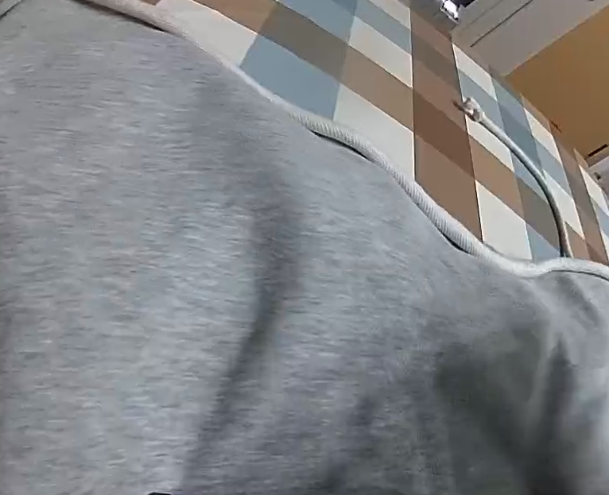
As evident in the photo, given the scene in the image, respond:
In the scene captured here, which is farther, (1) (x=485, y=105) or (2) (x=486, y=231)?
(1) (x=485, y=105)

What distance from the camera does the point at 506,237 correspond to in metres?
0.354

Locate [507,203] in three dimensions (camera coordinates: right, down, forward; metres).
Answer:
(0.167, -0.043, 0.387)

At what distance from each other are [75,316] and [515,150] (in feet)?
1.496

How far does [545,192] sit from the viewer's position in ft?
1.510

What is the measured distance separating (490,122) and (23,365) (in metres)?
0.465

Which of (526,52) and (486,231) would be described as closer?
(486,231)

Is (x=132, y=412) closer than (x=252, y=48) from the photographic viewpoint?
Yes

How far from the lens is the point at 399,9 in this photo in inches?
19.75

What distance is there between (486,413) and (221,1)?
0.306 m

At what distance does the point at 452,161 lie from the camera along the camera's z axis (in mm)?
364

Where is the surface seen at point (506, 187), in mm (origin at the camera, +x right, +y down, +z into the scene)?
(172, -59, 402)

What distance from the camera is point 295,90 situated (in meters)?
0.296

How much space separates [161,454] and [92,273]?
0.160ft

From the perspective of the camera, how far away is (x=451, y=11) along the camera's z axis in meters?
1.106

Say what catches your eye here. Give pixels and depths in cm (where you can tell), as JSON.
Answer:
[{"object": "large grey garment", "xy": [240, 387]}, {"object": "thin white cord", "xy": [526, 164]}, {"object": "checked cloth", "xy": [359, 29], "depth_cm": 40.7}]

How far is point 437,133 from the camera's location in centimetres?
37.5

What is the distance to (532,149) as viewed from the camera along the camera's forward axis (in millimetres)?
509
